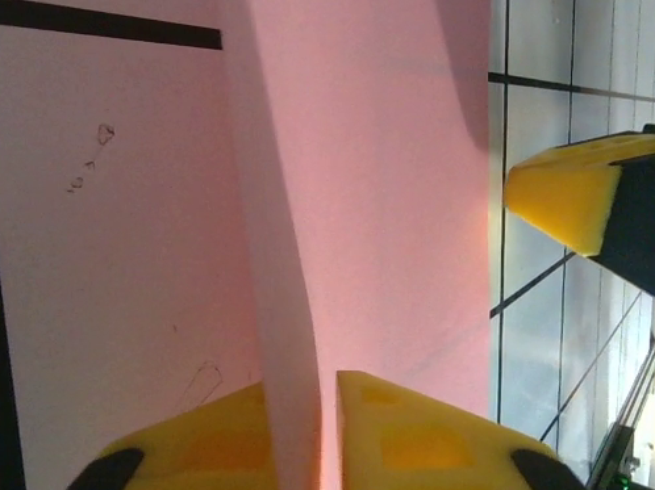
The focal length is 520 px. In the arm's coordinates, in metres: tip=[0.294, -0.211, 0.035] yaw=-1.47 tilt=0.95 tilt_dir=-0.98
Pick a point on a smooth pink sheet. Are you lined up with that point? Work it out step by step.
Smooth pink sheet: at (359, 150)
Spot straight below the gripper: (224, 359)
Gap right in the picture ~ 0.048 m
Gap up in the picture ~ 0.045 m
Picture right, in the arm's axes = (cos(yaw), sin(yaw)) = (cos(-1.47), sin(-1.47)) = (0.101, -0.995)
Picture up, in the arm's axes = (-sin(yaw), cos(yaw)) = (0.995, 0.101)
Move = gap right * picture right + gap up * picture up = 0.048 * (0.101, -0.995) + 0.045 * (0.995, 0.101) = (0.050, -0.043) m
Goal = tip + move = (0.294, -0.211) + (0.050, -0.043) = (0.344, -0.254) m
Distance to move = sqrt(0.050**2 + (-0.043)**2) = 0.066 m
Lined up (within 0.02 m)? 0.066 >= 0.02, so no
